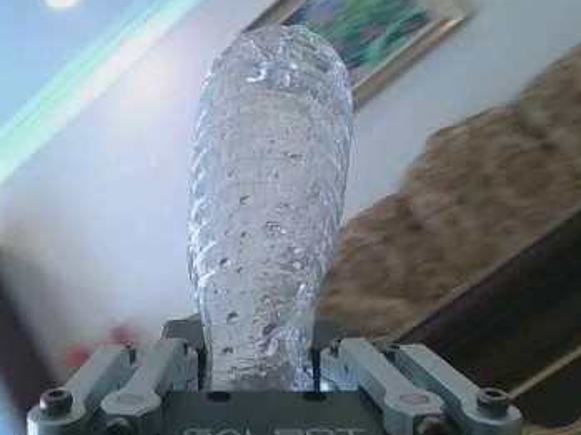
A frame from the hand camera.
In the real scene, the surface at 55,302 and the surface at 60,255 are separated by twenty centimetres, point to point.
The z-distance from the camera to the surface at 22,257 is two hundred eighty-one centimetres.
The surface at 55,302 appears at a camera distance of two hundred seventy-six centimetres.
